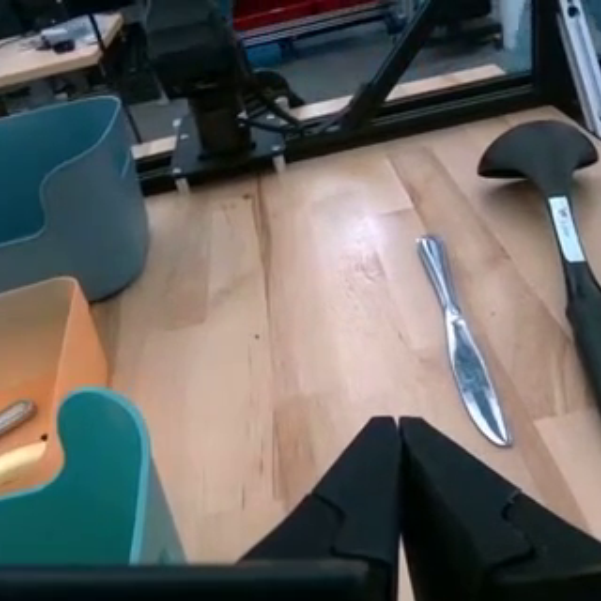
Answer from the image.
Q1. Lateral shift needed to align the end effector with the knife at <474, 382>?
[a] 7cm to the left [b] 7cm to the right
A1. b

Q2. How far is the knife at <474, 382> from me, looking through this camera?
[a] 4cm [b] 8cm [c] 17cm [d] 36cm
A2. d

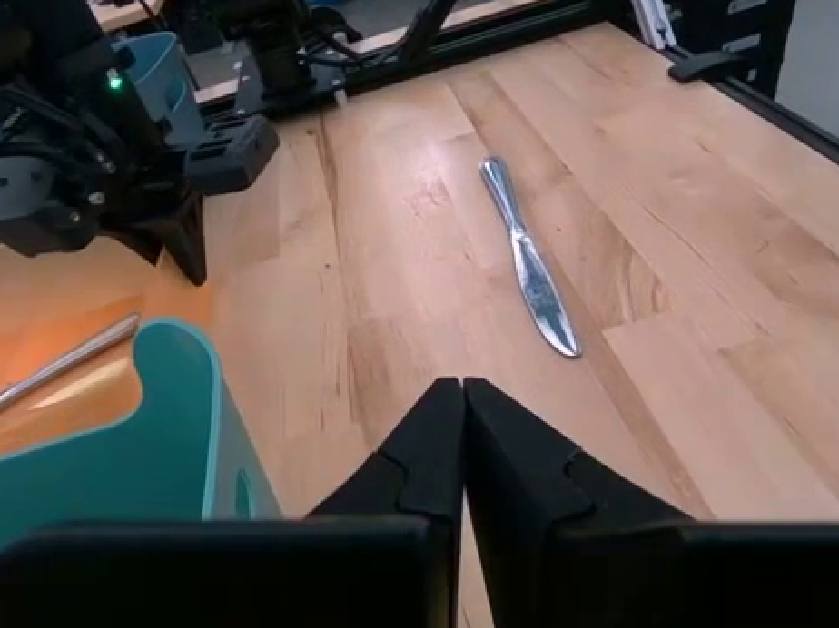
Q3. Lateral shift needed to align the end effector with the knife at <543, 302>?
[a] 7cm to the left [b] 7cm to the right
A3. b

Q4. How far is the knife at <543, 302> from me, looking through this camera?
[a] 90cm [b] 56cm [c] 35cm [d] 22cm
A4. c

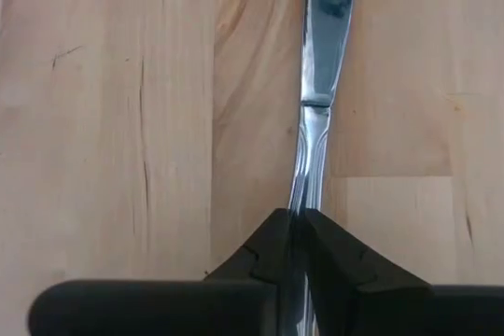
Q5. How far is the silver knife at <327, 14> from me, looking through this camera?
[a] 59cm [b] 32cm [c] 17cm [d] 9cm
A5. d

